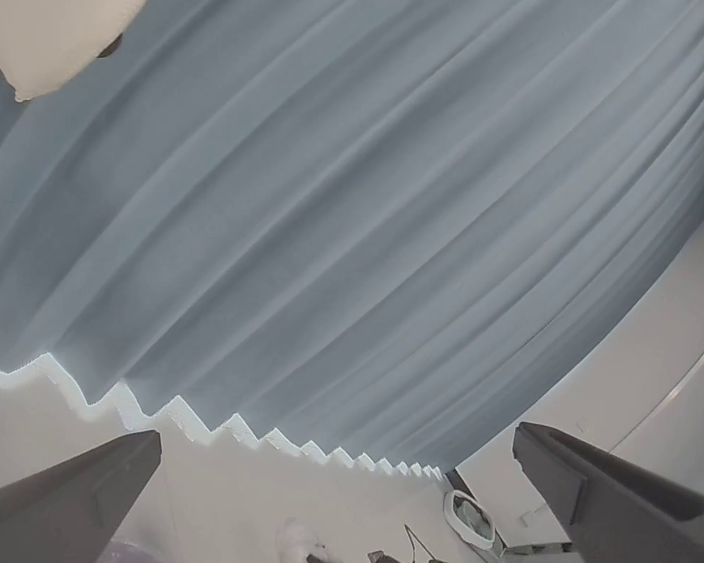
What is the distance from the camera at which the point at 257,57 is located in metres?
0.448

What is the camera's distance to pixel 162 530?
0.675m

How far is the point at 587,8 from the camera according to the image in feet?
2.077

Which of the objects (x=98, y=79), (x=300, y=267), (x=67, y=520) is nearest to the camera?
(x=67, y=520)

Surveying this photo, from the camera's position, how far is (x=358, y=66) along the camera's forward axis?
56.9cm

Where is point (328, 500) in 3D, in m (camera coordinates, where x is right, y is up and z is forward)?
(-0.077, -0.788, 1.238)

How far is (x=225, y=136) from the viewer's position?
0.542m

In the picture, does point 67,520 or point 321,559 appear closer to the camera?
point 67,520

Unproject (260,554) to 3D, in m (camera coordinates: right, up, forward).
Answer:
(-0.223, -0.710, 0.826)

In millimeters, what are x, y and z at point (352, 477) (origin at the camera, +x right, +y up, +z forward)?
(10, -827, 1483)

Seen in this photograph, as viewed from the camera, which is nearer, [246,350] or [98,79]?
[98,79]

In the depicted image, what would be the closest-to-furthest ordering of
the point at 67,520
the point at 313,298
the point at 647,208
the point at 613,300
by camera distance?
the point at 67,520 → the point at 313,298 → the point at 647,208 → the point at 613,300

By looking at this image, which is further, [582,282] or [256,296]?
[582,282]

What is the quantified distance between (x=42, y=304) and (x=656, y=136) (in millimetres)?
1839

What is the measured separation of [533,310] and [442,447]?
1006mm

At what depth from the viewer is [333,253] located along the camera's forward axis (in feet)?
2.424

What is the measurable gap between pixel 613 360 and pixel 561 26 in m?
2.220

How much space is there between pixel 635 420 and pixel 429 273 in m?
2.066

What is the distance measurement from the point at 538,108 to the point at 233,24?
2.372 ft

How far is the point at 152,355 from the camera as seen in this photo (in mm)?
787

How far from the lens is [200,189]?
1.987 feet

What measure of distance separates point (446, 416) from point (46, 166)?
172.6 centimetres

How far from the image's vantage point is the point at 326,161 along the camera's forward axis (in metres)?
0.598
